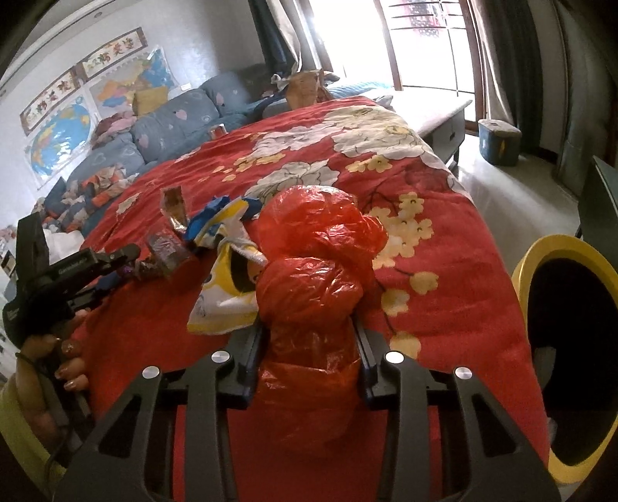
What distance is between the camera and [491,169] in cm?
105.9

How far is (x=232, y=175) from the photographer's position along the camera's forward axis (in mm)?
317

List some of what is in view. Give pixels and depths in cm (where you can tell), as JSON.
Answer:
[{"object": "blue sofa", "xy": [169, 124], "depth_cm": 186.7}, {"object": "yellow-rimmed bin", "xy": [540, 250]}, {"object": "yellow-and-white bag", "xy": [223, 293], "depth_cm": 13.5}, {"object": "knotted red plastic bag", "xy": [316, 262], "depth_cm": 10.4}]

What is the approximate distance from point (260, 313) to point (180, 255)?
0.119 metres

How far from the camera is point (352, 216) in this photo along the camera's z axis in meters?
0.123

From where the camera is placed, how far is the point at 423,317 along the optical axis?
11.1 centimetres

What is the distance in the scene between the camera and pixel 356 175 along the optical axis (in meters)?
0.211

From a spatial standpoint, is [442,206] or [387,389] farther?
[442,206]

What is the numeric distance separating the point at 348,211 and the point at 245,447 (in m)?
0.135

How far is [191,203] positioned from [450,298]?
12.32 inches

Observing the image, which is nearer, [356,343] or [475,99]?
[356,343]

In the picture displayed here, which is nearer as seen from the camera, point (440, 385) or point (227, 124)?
point (440, 385)

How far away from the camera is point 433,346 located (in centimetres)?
9.9

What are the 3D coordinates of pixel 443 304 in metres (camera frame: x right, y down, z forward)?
(0.074, 0.028, 0.112)

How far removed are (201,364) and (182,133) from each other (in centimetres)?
260.6

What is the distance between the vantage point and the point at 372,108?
37.5 cm

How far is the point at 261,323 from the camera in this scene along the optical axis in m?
0.100

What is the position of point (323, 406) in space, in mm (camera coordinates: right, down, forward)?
(7, 64, 84)
